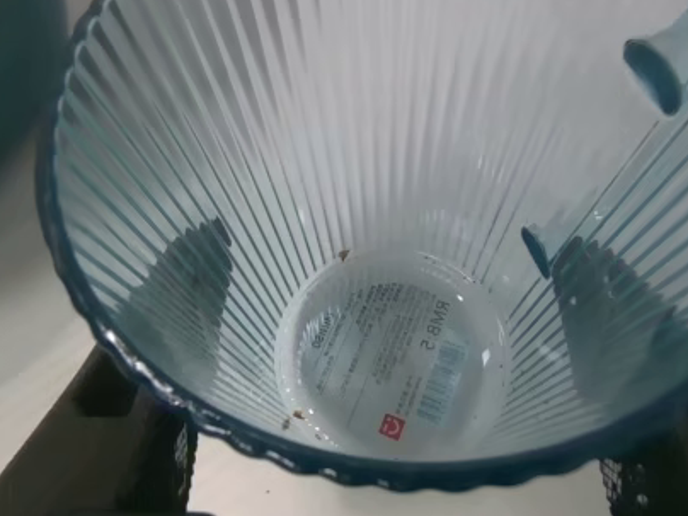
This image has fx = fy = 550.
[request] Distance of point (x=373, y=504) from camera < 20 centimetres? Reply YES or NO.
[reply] YES
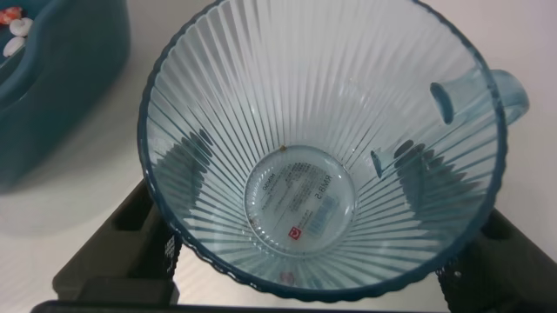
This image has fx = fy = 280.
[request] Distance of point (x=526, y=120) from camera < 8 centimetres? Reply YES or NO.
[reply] NO
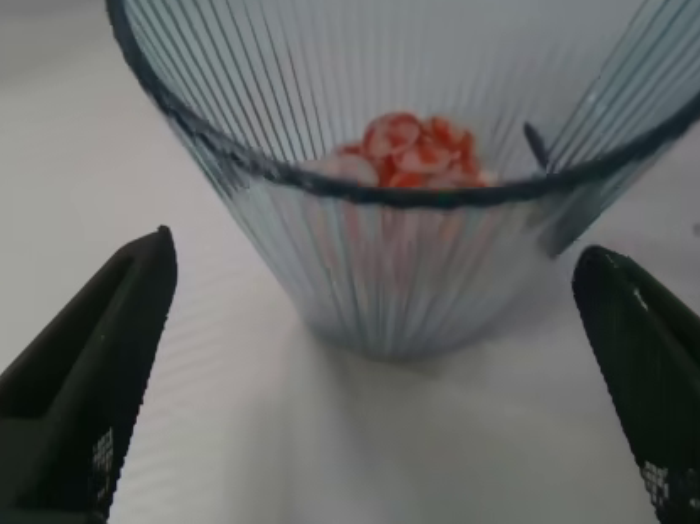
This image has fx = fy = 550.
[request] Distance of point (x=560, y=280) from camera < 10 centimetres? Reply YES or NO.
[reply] NO
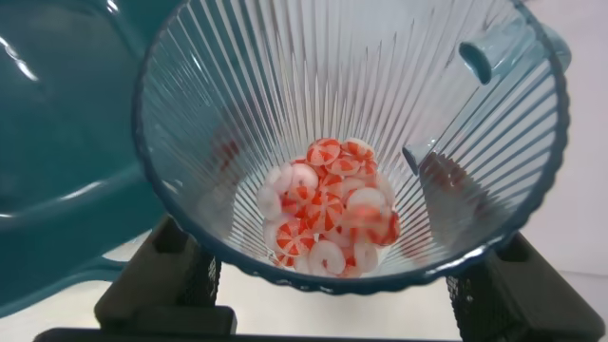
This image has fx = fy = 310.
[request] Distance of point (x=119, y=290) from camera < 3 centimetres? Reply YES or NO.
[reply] NO
